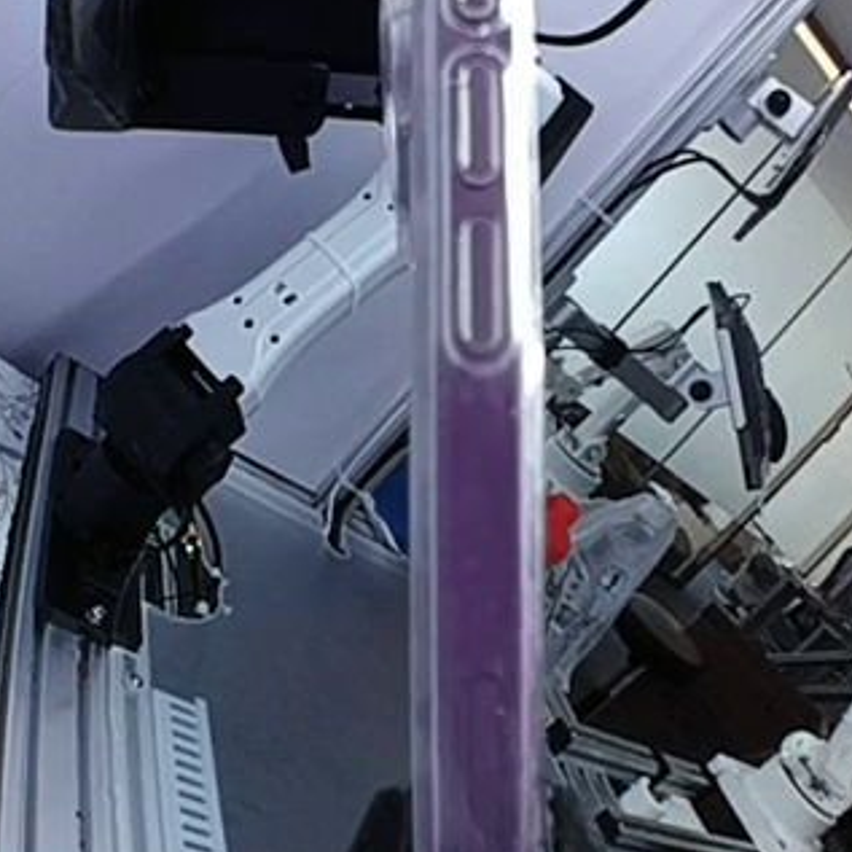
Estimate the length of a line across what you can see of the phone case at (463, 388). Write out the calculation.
True span ≈ 1.0 cm
Edges: (414, 390), (541, 386)
Apparent span = √((541 - 414)² + (390 - 386)²) = 127 px
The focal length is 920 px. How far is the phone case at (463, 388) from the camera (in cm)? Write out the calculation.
Distance = focal length × true span / apparent span = 920 × 1.0 / 127 = 7.2 cm
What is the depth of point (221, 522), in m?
0.708
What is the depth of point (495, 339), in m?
0.073
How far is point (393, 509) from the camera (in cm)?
91.0
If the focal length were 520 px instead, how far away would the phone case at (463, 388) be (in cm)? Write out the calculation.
Distance = focal length × true span / apparent span = 520 × 1.0 / 127 = 4.1 cm
